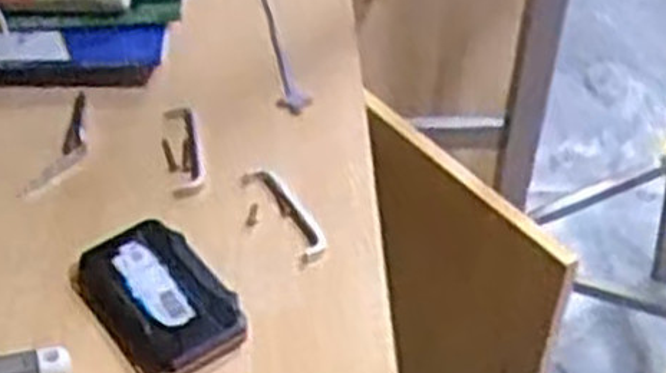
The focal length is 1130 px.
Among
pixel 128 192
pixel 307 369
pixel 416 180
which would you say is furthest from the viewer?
pixel 416 180

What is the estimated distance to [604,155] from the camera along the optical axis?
6.086 ft

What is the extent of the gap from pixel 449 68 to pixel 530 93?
0.651ft

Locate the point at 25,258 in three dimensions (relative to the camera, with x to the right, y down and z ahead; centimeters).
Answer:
(-22.7, 5.4, 82.4)

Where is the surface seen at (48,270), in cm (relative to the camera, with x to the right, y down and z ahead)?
(-20.9, 6.2, 82.1)

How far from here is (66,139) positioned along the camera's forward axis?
88.3 centimetres

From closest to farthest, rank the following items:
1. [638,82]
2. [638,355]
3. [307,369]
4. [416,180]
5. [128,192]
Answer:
1. [307,369]
2. [128,192]
3. [416,180]
4. [638,355]
5. [638,82]

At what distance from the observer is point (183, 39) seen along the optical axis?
0.963 metres

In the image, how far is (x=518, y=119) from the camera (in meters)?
1.334

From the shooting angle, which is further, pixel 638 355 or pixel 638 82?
pixel 638 82

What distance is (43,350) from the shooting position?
0.706m

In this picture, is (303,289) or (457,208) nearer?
(303,289)

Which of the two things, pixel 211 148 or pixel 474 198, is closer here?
pixel 211 148

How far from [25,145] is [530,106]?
66.2 centimetres

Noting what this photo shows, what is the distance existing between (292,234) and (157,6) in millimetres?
259

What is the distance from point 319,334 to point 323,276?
5.5 centimetres

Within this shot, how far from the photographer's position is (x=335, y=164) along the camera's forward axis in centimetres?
95.3

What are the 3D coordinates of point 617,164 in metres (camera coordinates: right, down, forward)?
(0.455, -0.036, 1.857)

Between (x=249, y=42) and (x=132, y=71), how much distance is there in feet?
0.375

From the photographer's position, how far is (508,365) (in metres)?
1.200

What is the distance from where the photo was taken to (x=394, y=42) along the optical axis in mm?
1410

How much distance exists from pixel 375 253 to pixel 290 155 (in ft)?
0.499

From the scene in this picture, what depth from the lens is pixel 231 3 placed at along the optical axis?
40.53 inches
